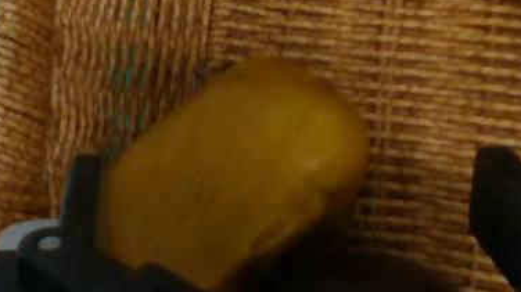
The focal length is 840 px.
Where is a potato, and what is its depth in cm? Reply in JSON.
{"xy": [239, 172], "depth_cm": 22.3}
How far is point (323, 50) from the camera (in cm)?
27.3
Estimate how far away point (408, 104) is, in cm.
26.1
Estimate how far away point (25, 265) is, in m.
0.132
